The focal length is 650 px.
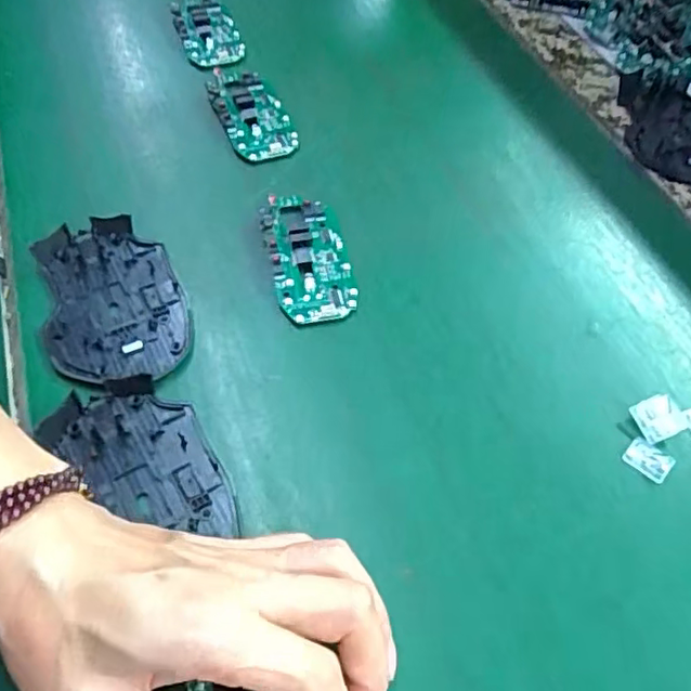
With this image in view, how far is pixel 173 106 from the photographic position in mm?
460

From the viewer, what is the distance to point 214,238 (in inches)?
15.52

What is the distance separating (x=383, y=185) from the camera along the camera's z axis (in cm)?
43.6

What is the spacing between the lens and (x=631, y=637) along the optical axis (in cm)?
27.1

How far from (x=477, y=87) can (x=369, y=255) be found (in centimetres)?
18.5

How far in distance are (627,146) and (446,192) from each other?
5.06 inches

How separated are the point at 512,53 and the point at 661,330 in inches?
10.60

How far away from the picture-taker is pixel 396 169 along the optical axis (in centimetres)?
44.4

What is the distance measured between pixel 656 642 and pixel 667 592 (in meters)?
0.023

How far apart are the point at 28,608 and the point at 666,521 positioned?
266mm

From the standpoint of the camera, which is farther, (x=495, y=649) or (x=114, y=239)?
(x=114, y=239)

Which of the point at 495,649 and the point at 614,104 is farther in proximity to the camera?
the point at 614,104

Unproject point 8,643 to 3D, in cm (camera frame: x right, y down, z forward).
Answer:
(-10.6, 9.4, 20.6)

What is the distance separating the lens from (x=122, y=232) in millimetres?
384

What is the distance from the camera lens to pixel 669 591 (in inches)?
11.11

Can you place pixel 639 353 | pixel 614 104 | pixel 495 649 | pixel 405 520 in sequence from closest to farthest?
pixel 495 649
pixel 405 520
pixel 639 353
pixel 614 104

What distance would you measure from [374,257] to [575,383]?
0.450 ft

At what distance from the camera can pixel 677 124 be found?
0.452m

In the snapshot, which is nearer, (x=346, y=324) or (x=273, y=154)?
(x=346, y=324)

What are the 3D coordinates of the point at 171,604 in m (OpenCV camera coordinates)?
(-0.055, 0.083, 0.208)

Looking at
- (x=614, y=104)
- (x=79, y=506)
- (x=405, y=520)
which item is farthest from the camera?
(x=614, y=104)

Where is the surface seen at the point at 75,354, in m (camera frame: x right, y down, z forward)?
(-0.141, 0.005, 0.340)

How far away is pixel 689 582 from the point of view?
0.285m
